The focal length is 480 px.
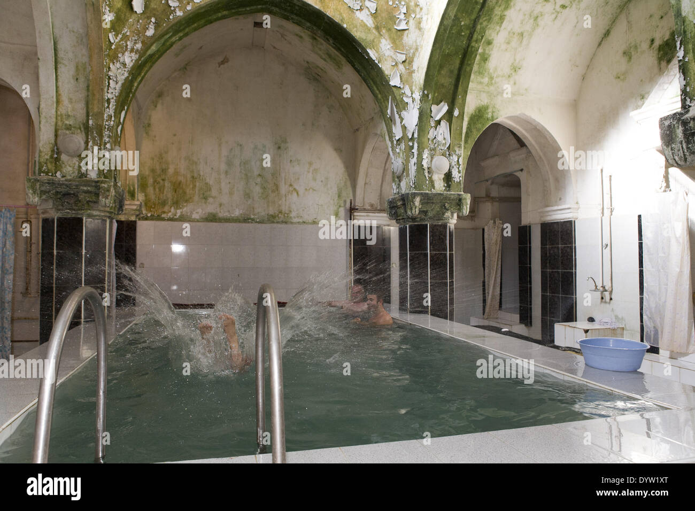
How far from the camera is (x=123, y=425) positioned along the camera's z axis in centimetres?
303

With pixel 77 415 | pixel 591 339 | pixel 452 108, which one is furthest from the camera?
pixel 452 108

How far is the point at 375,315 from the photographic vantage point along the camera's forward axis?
682 centimetres

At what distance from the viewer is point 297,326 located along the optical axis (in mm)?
7000

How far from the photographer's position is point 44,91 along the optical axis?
5.78 meters

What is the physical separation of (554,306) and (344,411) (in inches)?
247

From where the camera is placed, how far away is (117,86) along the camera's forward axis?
19.6 ft

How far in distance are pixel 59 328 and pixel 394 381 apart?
277cm

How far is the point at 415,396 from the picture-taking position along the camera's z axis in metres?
3.64

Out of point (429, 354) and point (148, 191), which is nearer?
point (429, 354)

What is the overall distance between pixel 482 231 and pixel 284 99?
5.99 m

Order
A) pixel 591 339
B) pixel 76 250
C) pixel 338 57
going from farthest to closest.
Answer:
pixel 338 57 → pixel 76 250 → pixel 591 339

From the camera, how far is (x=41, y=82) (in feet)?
18.9

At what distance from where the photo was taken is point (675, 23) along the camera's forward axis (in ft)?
13.3

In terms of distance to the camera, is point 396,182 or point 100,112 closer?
point 100,112

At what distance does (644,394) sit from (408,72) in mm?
5490

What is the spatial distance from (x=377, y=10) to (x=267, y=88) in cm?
383

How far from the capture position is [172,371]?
4395mm

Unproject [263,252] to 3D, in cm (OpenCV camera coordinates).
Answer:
(-175, -6, 995)

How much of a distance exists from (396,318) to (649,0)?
5.84 m

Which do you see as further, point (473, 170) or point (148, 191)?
point (473, 170)

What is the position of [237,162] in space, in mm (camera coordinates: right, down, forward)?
(-2296, -1938, 9961)

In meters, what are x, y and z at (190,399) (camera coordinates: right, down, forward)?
(-1.18, 1.09, 3.59)
